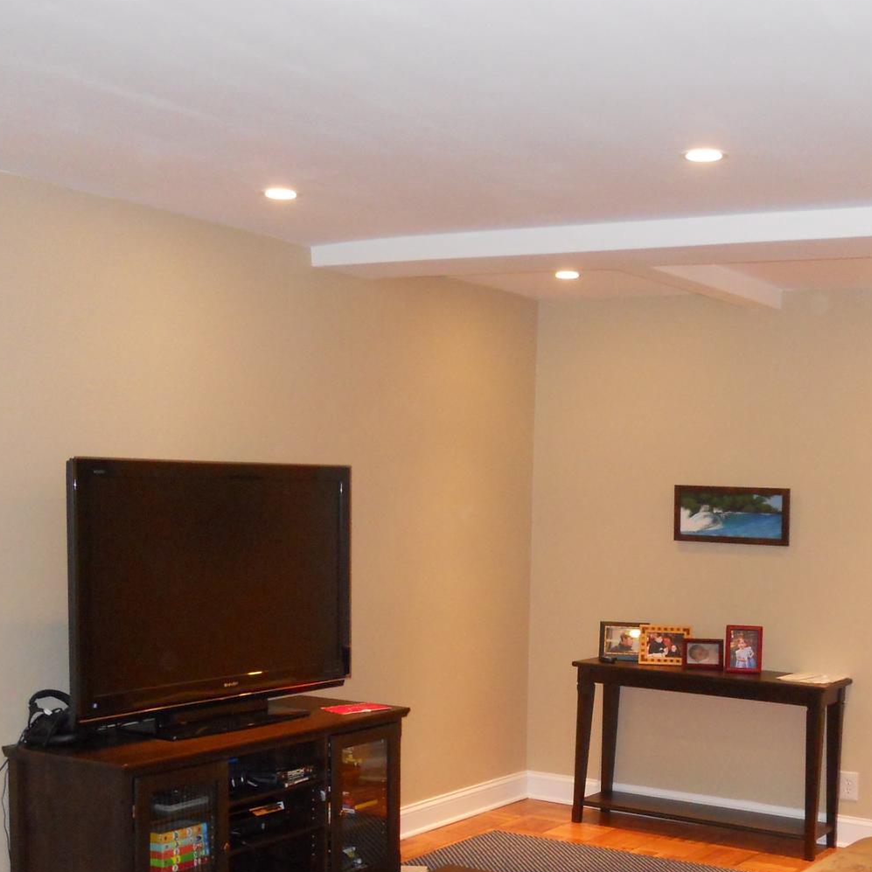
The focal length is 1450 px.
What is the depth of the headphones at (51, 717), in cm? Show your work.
Endpoints: (48, 688), (47, 746)
True size ≈ 17.5 cm
Size in the image = √((48 − 47)² + (746 − 688)²) = 58 px
Distance = focal length × true size / size in the image = 1450 × 17.5 / 58 = 437.5 cm
